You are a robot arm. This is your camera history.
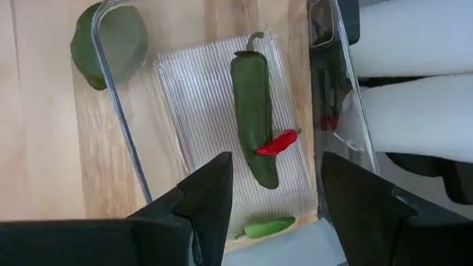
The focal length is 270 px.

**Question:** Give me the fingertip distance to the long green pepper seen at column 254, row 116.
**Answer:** 13.6 cm

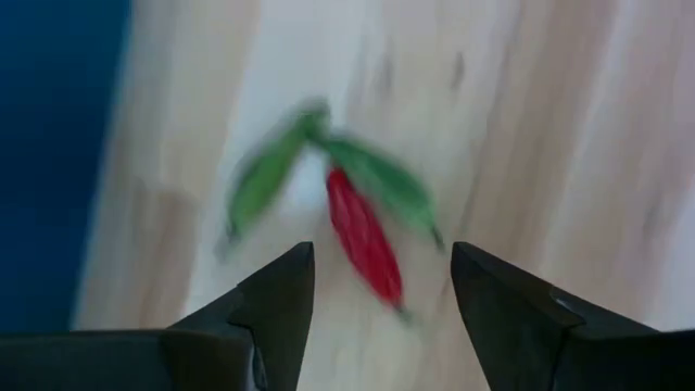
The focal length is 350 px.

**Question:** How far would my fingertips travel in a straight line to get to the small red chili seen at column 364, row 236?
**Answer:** 1.7 cm

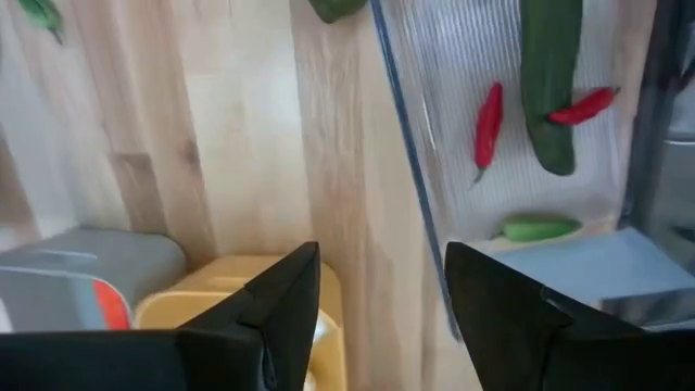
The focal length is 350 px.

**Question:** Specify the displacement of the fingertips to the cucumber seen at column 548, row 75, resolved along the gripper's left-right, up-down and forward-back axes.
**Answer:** Right: 10.5 cm, up: 5.4 cm, forward: 12.0 cm

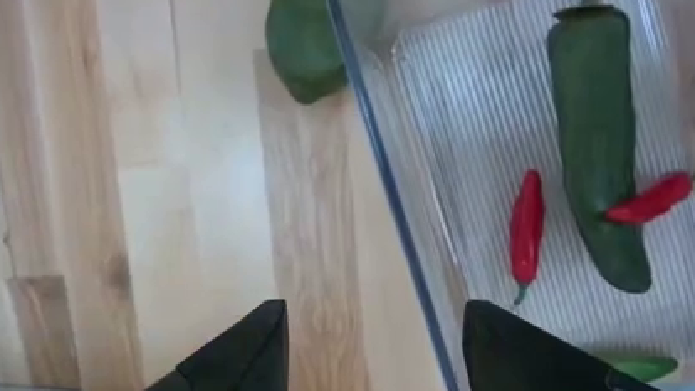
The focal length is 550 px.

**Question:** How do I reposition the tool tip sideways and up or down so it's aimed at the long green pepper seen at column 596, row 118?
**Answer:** Right: 10.7 cm, up: 2.2 cm

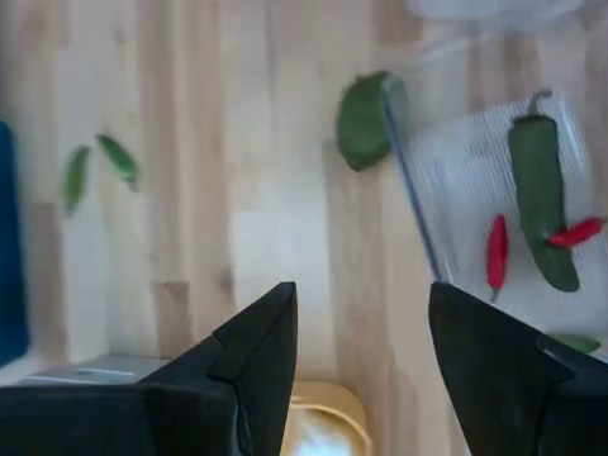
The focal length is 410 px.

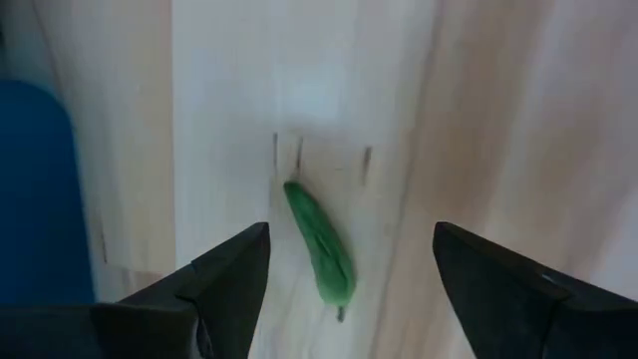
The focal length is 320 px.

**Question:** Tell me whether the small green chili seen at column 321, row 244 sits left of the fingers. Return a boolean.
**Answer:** True

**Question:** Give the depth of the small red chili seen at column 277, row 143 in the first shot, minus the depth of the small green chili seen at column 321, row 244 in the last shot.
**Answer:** 11.9 cm

